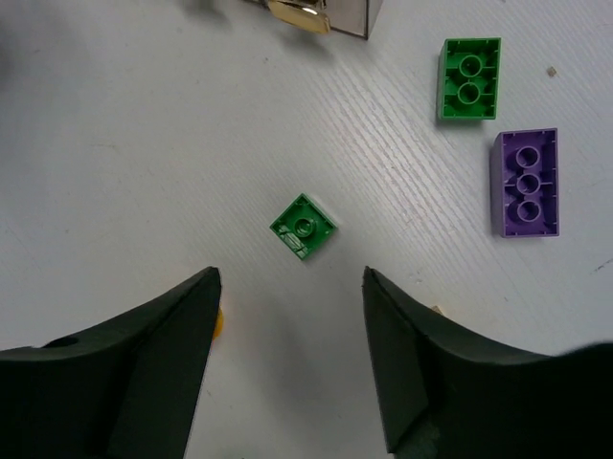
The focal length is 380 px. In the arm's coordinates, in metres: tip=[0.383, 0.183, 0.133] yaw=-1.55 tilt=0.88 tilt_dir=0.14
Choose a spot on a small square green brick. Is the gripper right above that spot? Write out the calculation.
Small square green brick: pixel (305, 227)
Spot straight below the gripper: (322, 256)
Offset right in the picture: about -0.010 m
Offset up in the picture: about 0.021 m
Picture right, in the arm's axes = (cos(yaw), sin(yaw)) = (cos(-1.55), sin(-1.55)) = (0.021, -1.000)
Picture up, in the arm's axes = (-sin(yaw), cos(yaw)) = (1.000, 0.021)
Move = offset right * picture right + offset up * picture up = -0.010 * (0.021, -1.000) + 0.021 * (1.000, 0.021) = (0.021, 0.010) m
Target = tip + move = (0.383, 0.183) + (0.021, 0.010) = (0.404, 0.193) m
Distance to move = sqrt(0.021^2 + 0.010^2) = 0.023 m
Lined up (within 0.02 m)? 0.023 >= 0.02, so no
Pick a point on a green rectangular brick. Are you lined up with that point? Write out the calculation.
Green rectangular brick: pixel (468, 79)
Spot straight below the gripper: (322, 256)
Offset right in the picture: about 0.091 m
Offset up in the picture: about 0.110 m
Picture right, in the arm's axes = (cos(yaw), sin(yaw)) = (cos(-1.55), sin(-1.55)) = (0.021, -1.000)
Picture up, in the arm's axes = (-sin(yaw), cos(yaw)) = (1.000, 0.021)
Move = offset right * picture right + offset up * picture up = 0.091 * (0.021, -1.000) + 0.110 * (1.000, 0.021) = (0.112, -0.089) m
Target = tip + move = (0.383, 0.183) + (0.112, -0.089) = (0.495, 0.094) m
Distance to move = sqrt(0.112^2 + (-0.089)^2) = 0.143 m
Lined up (within 0.02 m)? 0.143 >= 0.02, so no
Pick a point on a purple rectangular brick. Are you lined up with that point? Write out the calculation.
Purple rectangular brick: pixel (525, 183)
Spot straight below the gripper: (322, 256)
Offset right in the picture: about 0.126 m
Offset up in the picture: about 0.048 m
Picture right, in the arm's axes = (cos(yaw), sin(yaw)) = (cos(-1.55), sin(-1.55)) = (0.021, -1.000)
Picture up, in the arm's axes = (-sin(yaw), cos(yaw)) = (1.000, 0.021)
Move = offset right * picture right + offset up * picture up = 0.126 * (0.021, -1.000) + 0.048 * (1.000, 0.021) = (0.051, -0.125) m
Target = tip + move = (0.383, 0.183) + (0.051, -0.125) = (0.434, 0.058) m
Distance to move = sqrt(0.051^2 + (-0.125)^2) = 0.135 m
Lined up (within 0.02 m)? 0.135 >= 0.02, so no
